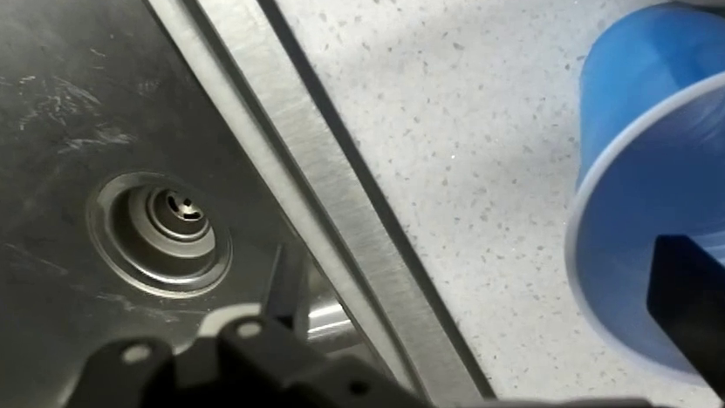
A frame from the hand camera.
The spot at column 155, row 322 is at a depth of 54.4 cm.
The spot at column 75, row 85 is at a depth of 43.8 cm.
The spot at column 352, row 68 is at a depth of 26.6 cm.
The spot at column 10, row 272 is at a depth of 53.1 cm.
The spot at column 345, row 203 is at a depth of 29.8 cm.
